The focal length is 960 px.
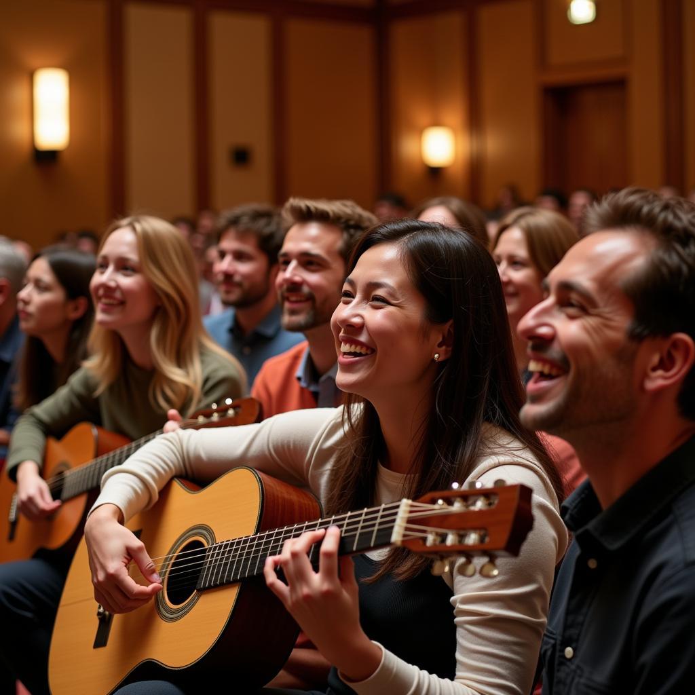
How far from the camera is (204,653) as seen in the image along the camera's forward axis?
1.64 meters

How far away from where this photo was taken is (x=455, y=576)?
1.44 m

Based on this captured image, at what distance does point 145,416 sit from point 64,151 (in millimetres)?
5666

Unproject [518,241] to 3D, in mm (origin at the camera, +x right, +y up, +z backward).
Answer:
(528, 327, -2957)

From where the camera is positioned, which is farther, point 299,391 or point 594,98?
point 594,98

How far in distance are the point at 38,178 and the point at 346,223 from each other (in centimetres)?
566

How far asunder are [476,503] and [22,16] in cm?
762

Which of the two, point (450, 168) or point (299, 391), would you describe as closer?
point (299, 391)

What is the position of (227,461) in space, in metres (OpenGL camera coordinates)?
(-0.25, -0.24, -2.03)

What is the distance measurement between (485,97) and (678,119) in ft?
5.69

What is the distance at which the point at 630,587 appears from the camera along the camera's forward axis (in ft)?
3.69

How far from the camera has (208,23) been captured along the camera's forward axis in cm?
835

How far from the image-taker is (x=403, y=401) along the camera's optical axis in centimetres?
168

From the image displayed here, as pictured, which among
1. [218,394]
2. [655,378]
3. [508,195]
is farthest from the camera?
[508,195]

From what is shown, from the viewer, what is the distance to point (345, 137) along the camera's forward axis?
29.7ft

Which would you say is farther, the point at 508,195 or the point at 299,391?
the point at 508,195

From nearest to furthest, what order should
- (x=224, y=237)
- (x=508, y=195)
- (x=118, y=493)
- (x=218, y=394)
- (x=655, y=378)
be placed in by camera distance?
(x=655, y=378) < (x=118, y=493) < (x=218, y=394) < (x=224, y=237) < (x=508, y=195)

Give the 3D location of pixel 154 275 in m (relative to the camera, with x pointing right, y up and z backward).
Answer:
(-0.58, 0.22, -2.89)

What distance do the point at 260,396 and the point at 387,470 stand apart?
116 centimetres

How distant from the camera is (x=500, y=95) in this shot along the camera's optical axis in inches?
333

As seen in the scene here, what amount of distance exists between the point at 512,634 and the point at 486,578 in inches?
3.3

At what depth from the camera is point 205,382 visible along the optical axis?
2.81 metres

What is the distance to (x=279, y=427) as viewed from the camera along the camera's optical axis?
1.95 metres
